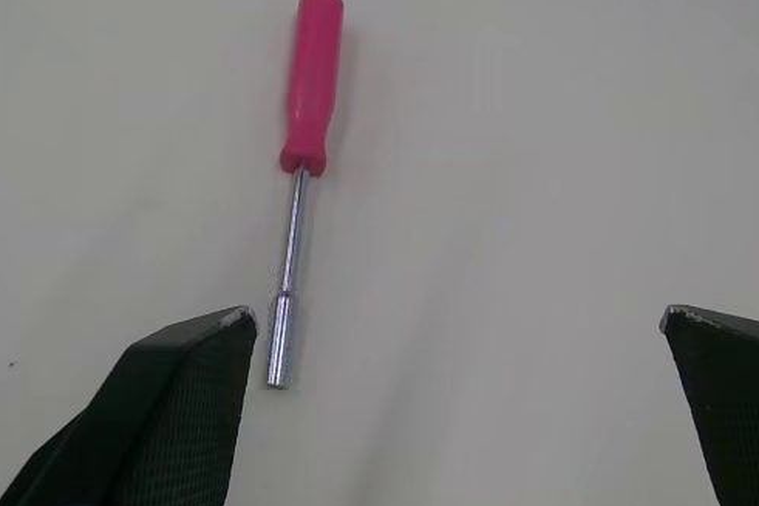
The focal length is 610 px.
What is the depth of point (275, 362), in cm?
21.0
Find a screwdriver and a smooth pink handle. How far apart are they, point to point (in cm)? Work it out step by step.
Screwdriver: pixel (311, 99), depth ≈ 24.0 cm
Smooth pink handle: pixel (320, 6), depth ≈ 25.1 cm
Offset in the image plane ≈ 4.2 cm
Depth offset = 25.1 − 24.0 = 1.1 cm
Distance = √(offset in the image plane² + depth offset²) = √(4.2² + 1.1²) = 4.3 cm
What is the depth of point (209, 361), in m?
0.081
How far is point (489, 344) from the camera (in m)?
0.233
